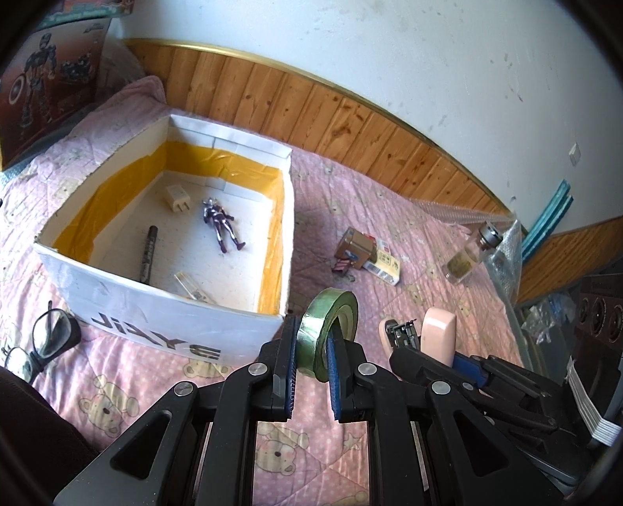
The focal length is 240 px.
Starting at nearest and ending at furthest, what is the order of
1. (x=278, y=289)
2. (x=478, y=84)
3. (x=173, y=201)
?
(x=278, y=289), (x=173, y=201), (x=478, y=84)

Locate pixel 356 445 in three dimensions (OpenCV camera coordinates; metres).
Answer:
(0.054, 0.226, 0.216)

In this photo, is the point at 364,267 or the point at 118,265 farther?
the point at 364,267

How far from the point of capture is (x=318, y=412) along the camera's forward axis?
9.11 inches

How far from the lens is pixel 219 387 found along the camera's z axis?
0.07 meters

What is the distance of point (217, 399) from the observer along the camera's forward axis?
68mm

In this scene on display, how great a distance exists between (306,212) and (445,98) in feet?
1.91

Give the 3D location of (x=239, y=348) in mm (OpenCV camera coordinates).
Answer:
(-62, 81, 190)

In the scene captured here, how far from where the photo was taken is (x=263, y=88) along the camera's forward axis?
1.884 ft

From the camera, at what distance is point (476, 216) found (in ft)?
2.67

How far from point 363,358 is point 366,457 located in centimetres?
23.7

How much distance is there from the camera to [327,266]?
15.95 inches

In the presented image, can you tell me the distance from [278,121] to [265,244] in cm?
46.9

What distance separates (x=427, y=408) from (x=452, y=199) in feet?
3.00

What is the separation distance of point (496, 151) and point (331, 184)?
646mm

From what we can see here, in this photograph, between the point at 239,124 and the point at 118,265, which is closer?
the point at 118,265

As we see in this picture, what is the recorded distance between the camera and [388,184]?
78.0cm

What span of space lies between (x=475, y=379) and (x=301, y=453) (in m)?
0.19

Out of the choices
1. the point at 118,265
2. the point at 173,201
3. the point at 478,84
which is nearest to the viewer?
the point at 118,265

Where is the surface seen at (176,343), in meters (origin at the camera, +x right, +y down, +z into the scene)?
(-0.126, 0.084, 0.189)

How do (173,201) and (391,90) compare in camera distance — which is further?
(391,90)

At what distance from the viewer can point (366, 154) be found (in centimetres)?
71.2

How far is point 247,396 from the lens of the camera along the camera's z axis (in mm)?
65
